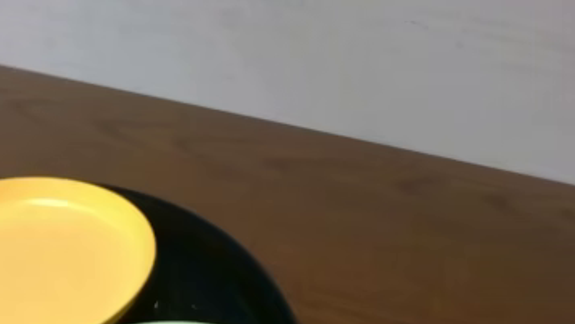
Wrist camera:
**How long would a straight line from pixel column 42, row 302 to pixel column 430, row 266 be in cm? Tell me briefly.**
Roughly 28.9 cm.

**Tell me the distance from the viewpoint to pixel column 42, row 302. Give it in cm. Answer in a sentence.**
The depth is 32.0 cm.

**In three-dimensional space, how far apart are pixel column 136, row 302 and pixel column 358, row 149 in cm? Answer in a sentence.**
They're about 34.5 cm apart.

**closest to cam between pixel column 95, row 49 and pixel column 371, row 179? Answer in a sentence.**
I'd say pixel column 371, row 179.

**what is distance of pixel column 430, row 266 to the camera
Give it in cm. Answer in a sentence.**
It's about 42.1 cm away.

